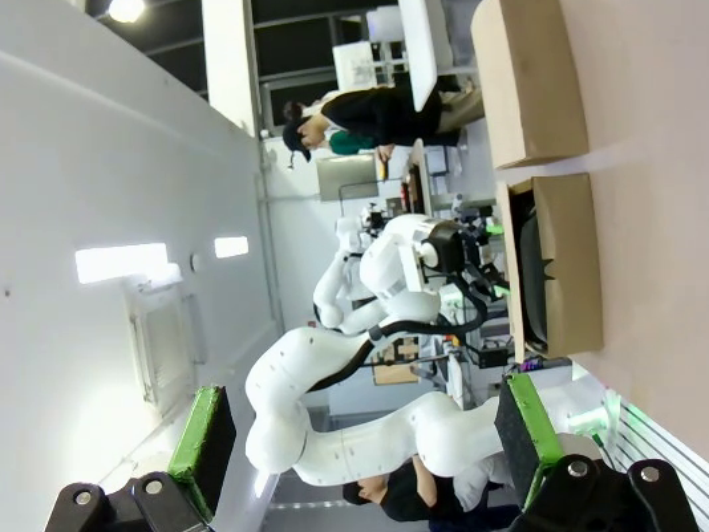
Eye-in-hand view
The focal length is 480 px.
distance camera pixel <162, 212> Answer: Approximately 3.198 meters.
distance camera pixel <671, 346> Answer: Approximately 0.429 meters.
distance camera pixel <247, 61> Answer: Approximately 5.567 meters.
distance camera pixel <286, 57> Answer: Approximately 5.965 meters.
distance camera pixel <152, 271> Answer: Approximately 2.949 meters.
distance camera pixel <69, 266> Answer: Approximately 2.079 meters.
